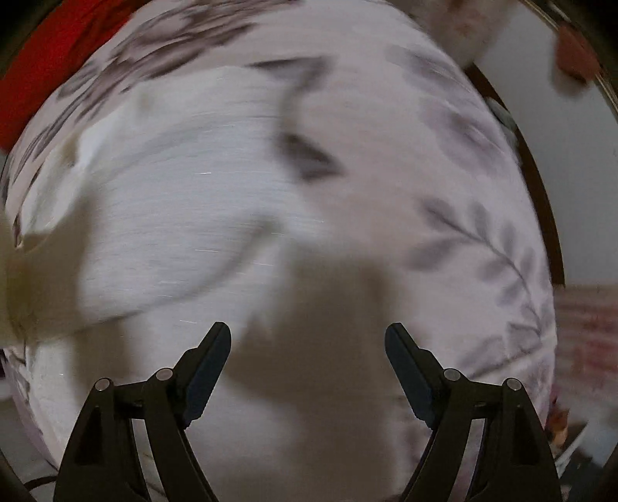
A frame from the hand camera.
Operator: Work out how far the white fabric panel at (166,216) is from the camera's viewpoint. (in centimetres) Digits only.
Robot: 19
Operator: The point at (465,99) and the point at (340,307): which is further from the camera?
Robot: point at (465,99)
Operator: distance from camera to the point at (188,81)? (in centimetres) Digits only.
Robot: 20
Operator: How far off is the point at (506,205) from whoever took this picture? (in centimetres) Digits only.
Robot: 21
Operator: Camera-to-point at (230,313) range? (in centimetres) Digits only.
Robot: 18
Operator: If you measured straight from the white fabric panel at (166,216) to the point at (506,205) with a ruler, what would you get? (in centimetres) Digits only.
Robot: 37
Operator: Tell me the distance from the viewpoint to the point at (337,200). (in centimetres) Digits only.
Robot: 20
